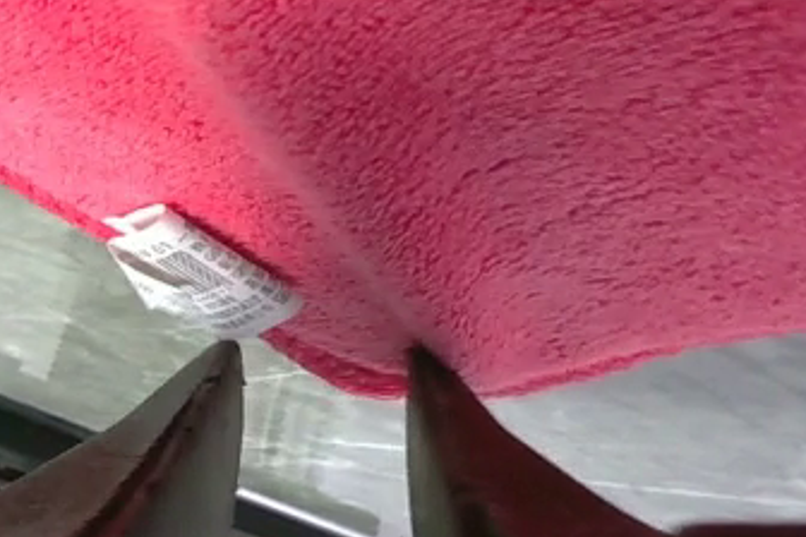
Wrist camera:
[INFO] lateral correction for the red towel near 588,25: right
[INFO] the small white tag near 183,274 L/R: left
